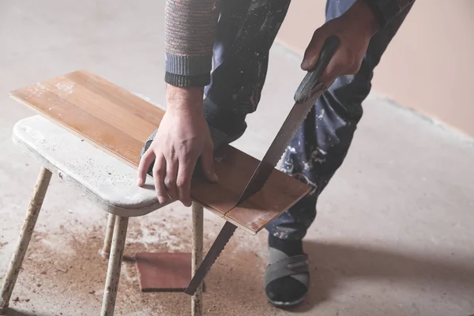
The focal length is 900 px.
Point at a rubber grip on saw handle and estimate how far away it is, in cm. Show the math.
Pixel: (317, 68)
Edge pixels: (296, 102), (336, 36)
Size in the image = √((336 - 296)² + (102 - 36)²) = 77 px
Real size ≈ 13.9 cm
Depth = focal length × real size / size in the image = 900 × 13.9 / 77 = 162.5 cm
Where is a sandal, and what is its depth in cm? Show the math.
Pixel: (284, 271)
Edge pixels: (282, 306), (290, 257)
Size in the image = √((290 - 282)² + (306 - 257)²) = 50 px
Real size ≈ 12.1 cm
Depth = focal length × real size / size in the image = 900 × 12.1 / 50 = 217.8 cm
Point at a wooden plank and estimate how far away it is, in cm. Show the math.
Pixel: (134, 127)
Edge pixels: (32, 84), (286, 208)
Size in the image = √((286 - 32)² + (208 - 84)²) = 283 px
Real size ≈ 56.9 cm
Depth = focal length × real size / size in the image = 900 × 56.9 / 283 = 181.0 cm
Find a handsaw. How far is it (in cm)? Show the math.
Pixel: (274, 152)
Edge pixels: (189, 294), (338, 38)
Size in the image = √((338 - 189)² + (294 - 38)²) = 296 px
Real size ≈ 55.7 cm
Depth = focal length × real size / size in the image = 900 × 55.7 / 296 = 169.4 cm
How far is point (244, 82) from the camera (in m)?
1.80
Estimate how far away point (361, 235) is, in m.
2.37
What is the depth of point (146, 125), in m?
1.85
